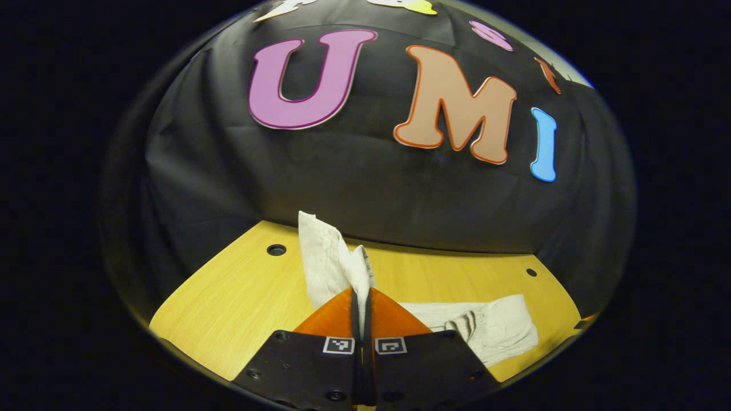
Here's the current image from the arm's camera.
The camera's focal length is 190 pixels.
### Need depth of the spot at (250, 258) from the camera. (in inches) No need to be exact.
15 in or so.

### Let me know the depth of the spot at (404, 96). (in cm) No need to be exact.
The camera is 30 cm from the spot at (404, 96).

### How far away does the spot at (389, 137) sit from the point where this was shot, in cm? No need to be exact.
35 cm, roughly.

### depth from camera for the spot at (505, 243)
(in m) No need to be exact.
It's roughly 0.49 m from the lens.

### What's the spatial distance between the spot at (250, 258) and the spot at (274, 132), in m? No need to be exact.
It's about 0.36 m.

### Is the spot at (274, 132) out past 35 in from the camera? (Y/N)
N

